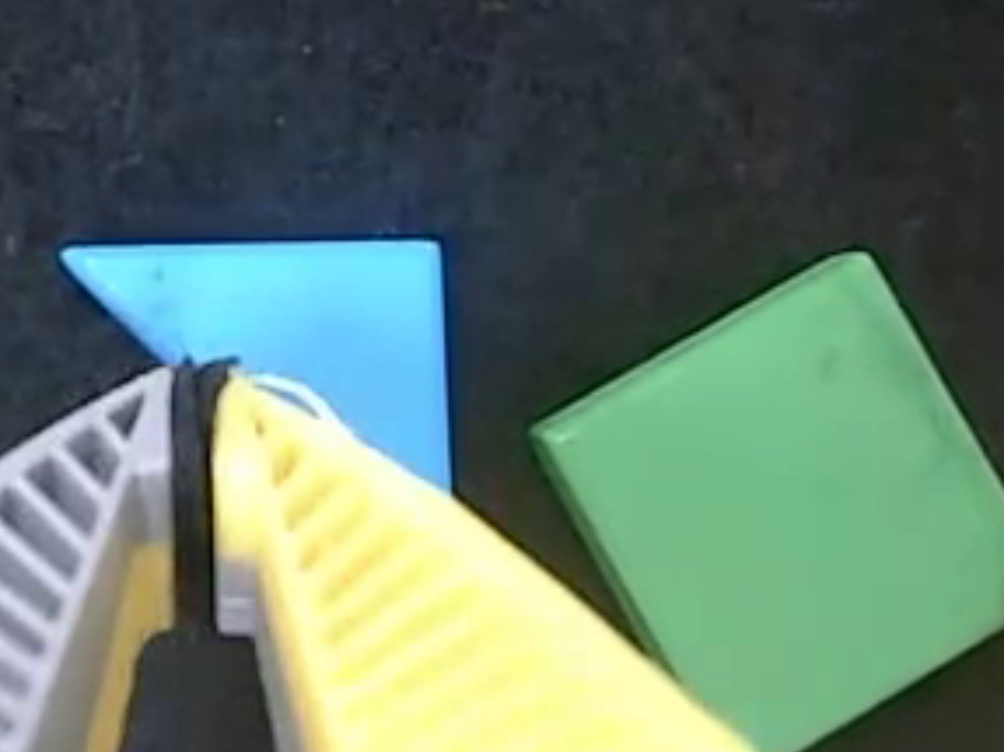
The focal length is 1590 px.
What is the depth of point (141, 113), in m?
0.149
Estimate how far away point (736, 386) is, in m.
0.142
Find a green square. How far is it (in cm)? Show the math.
Pixel: (788, 501)
Edges: (695, 338), (896, 690)
Size in pixels = √((896 - 695)² + (690 - 338)²) = 405 px
True size ≈ 3.5 cm
Depth = focal length × true size / size in pixels = 1590 × 3.5 / 405 = 13.7 cm
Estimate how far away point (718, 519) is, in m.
0.140
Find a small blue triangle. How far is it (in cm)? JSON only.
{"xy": [323, 316], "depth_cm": 14.1}
